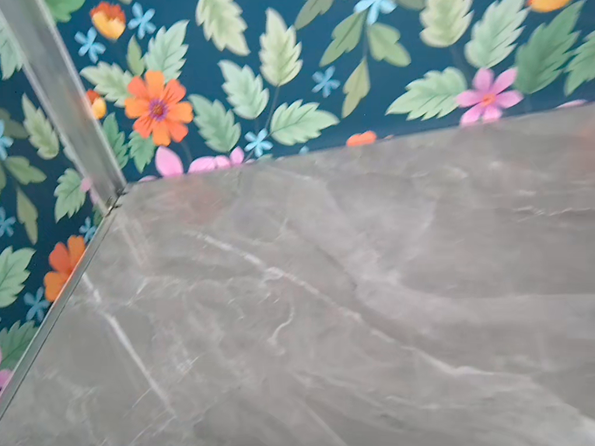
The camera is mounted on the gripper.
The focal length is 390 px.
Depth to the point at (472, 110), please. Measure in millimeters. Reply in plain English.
From where the picture was taken, the point at (472, 110) is about 499 millimeters away.
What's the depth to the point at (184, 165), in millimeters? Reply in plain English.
In this image, the depth of the point at (184, 165) is roughly 535 millimeters.
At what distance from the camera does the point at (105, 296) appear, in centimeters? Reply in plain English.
The z-distance from the camera to the point at (105, 296) is 34.7 centimeters.
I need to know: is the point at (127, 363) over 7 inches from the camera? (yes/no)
yes
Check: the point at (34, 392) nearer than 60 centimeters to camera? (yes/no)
yes
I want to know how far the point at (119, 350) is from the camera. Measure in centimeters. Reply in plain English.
The camera sees the point at (119, 350) at a depth of 29.5 centimeters.
